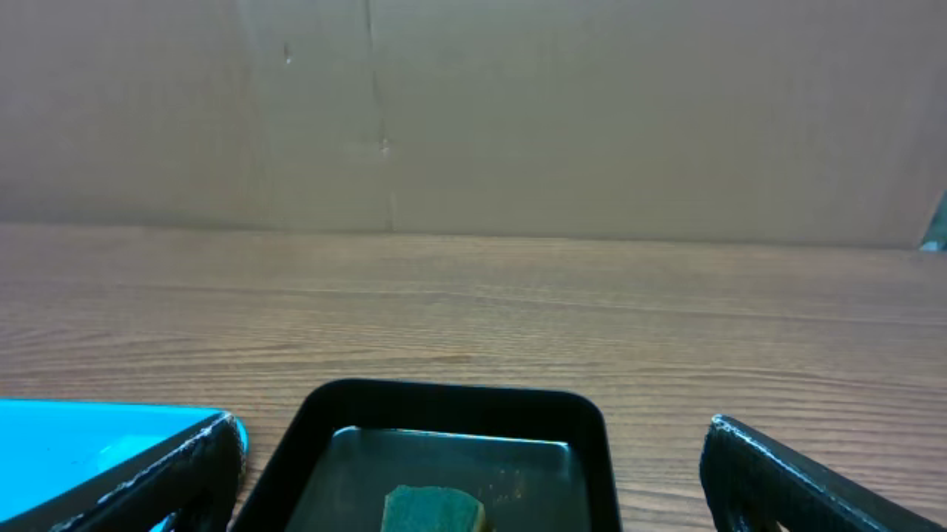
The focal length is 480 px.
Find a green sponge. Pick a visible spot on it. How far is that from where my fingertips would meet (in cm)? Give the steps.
Where the fingertips would meet: at (468, 440), depth ≈ 9.5 cm
Green sponge: at (422, 509), depth ≈ 24.5 cm
Forward = object depth - fingertip depth = 24.5 - 9.5 = 15.0 cm
Right of the fingertips ≈ -2.4 cm
Down from the fingertips ≈ 9.1 cm
Distance = sqrt(forward^2 + right^2 + down^2) = sqrt(15.0^2 + (-2.4)^2 + 9.1^2) = 17.7 cm
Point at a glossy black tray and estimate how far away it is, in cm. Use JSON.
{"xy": [505, 444], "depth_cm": 31.9}
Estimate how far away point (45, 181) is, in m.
0.688
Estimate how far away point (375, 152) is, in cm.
60.0
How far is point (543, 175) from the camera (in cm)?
58.8
